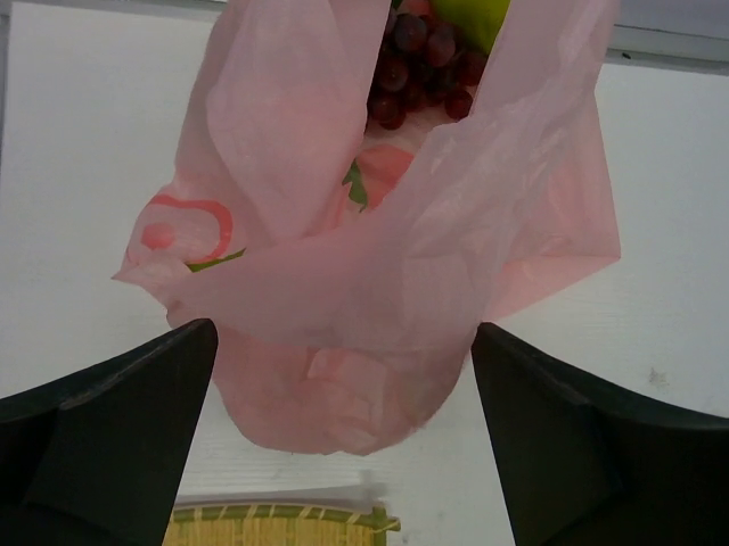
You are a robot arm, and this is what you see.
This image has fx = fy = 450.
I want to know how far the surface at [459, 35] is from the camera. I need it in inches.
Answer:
The surface at [459, 35] sits 13 inches from the camera.
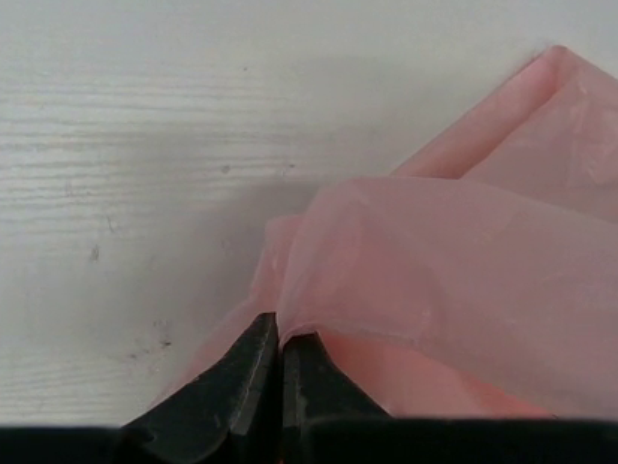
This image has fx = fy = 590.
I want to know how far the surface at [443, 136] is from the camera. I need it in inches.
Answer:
The surface at [443, 136] sits 10 inches from the camera.
